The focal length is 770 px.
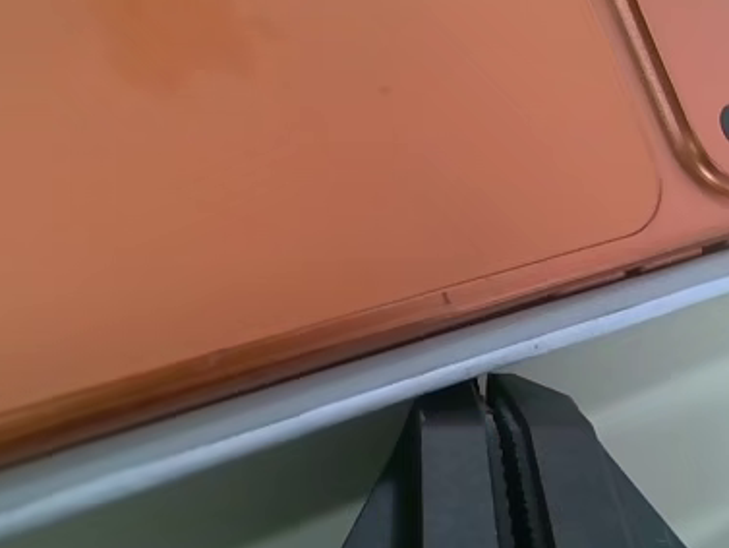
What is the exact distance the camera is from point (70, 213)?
7.7cm

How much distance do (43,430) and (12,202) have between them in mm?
23

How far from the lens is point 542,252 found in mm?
88

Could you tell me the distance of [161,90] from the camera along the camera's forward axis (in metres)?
0.084

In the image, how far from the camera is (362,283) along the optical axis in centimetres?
7.9

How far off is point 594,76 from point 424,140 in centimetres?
3.1

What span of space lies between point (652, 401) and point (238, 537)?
0.066 meters

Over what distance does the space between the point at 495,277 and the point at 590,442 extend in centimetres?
2.1

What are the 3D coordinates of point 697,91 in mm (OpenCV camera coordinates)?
(47, -26, 109)

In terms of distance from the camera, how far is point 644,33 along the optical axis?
109 mm

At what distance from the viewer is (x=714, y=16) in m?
0.114

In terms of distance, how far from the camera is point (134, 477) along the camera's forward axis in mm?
72

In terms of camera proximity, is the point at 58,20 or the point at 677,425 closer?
the point at 58,20

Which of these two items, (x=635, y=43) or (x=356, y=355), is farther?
(x=635, y=43)

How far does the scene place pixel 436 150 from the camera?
0.087 meters

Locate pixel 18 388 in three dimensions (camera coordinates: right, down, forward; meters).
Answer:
(-0.030, 0.010, 0.068)

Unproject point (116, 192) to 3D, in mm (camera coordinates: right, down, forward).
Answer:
(-25, -8, 79)

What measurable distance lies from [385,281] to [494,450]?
0.068ft

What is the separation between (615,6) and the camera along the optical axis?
10.9cm

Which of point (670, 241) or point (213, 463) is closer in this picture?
point (213, 463)
